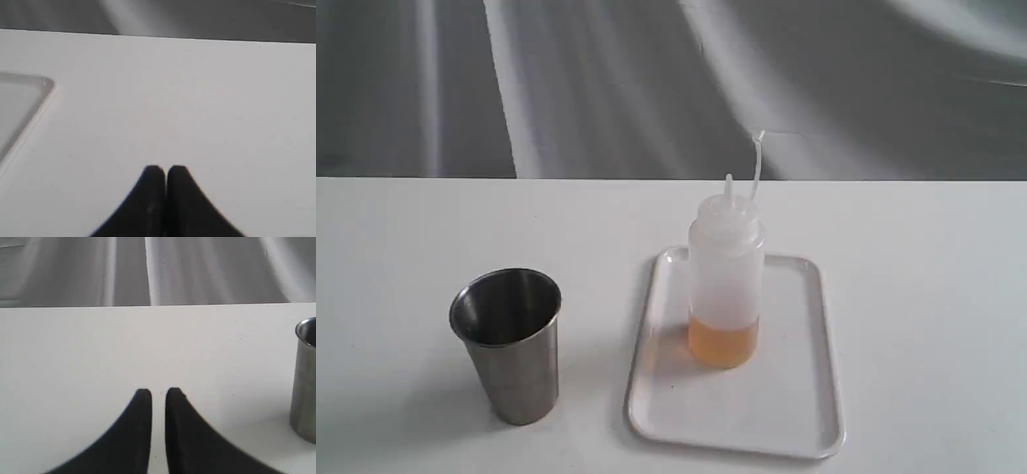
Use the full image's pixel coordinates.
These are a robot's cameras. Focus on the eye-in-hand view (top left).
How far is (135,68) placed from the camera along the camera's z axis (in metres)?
0.57

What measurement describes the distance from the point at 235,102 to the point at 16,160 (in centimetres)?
28.6

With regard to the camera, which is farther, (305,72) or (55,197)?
(305,72)

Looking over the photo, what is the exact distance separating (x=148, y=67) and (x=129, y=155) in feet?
0.70

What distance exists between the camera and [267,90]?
1.780 feet

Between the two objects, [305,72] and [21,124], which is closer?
[21,124]

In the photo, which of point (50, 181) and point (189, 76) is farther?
point (189, 76)

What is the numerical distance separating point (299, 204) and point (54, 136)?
0.853 feet

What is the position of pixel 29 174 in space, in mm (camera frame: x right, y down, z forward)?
(-121, 53, 358)

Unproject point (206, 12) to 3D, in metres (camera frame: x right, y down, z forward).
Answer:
(0.116, -0.253, 0.897)

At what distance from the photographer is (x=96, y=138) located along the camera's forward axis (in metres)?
0.41

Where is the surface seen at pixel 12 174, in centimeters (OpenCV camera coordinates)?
(-13.6, 5.3, 35.6)

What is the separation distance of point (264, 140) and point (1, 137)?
0.29 metres

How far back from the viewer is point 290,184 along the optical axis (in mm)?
380

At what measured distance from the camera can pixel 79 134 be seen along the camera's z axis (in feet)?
1.37

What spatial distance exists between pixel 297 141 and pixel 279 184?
0.09 m

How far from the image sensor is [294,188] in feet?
1.23

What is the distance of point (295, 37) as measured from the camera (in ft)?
3.04

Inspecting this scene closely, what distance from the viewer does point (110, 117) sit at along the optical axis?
1.479 feet

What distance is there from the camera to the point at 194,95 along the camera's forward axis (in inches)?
20.19

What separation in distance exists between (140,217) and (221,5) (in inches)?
34.05
